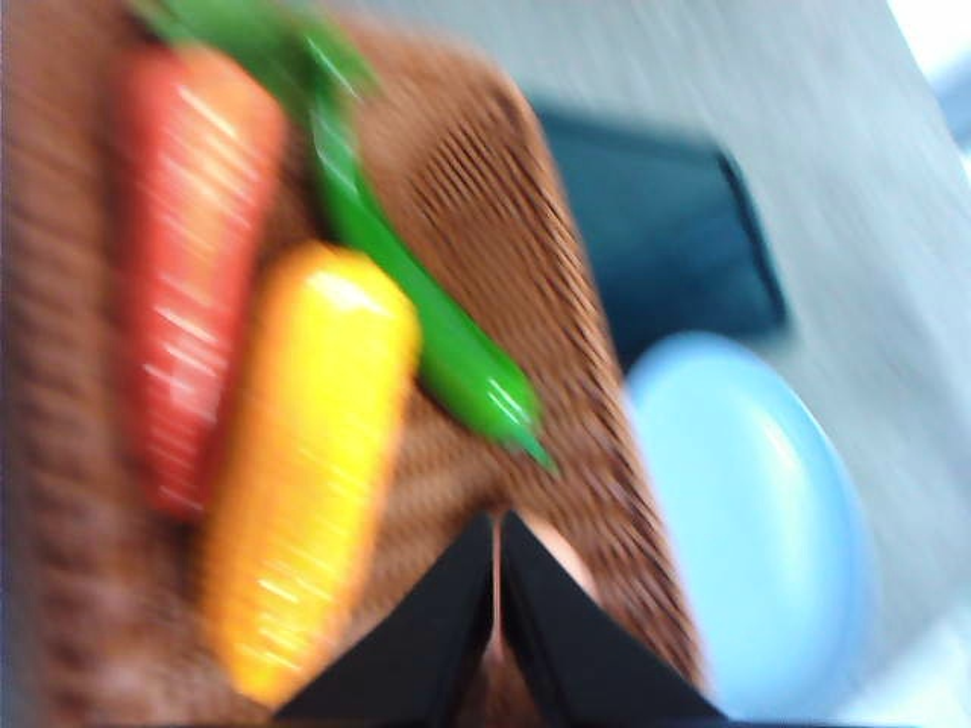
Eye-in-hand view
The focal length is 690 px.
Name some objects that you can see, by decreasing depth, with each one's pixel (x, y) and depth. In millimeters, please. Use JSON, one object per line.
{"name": "light blue plate", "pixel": [762, 511], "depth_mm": 404}
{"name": "green chili pepper", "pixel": [299, 56], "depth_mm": 245}
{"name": "red chili pepper", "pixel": [202, 141], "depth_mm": 205}
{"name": "yellow toy corn", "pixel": [302, 475], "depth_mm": 195}
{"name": "brown wicker basket", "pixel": [100, 625], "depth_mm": 160}

